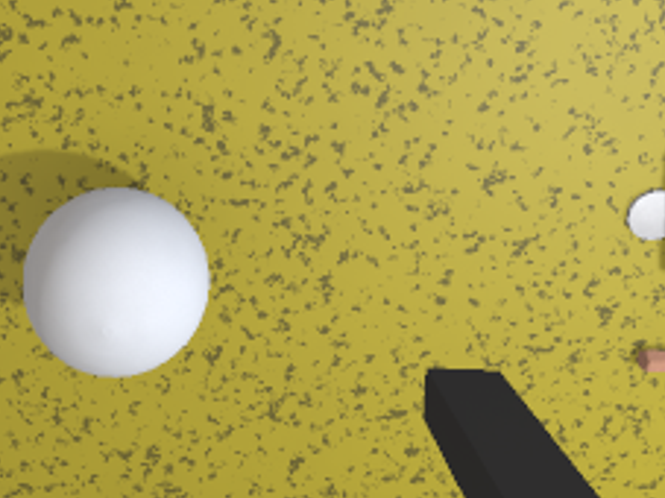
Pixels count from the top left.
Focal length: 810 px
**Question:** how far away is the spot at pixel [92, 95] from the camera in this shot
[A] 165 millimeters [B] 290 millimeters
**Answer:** B

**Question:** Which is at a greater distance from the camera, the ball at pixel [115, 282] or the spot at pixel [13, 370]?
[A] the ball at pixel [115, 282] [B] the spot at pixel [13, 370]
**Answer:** B

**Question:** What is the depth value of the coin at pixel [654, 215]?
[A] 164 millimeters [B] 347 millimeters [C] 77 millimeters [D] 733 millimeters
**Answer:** B

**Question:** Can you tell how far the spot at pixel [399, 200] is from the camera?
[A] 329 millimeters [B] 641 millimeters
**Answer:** A

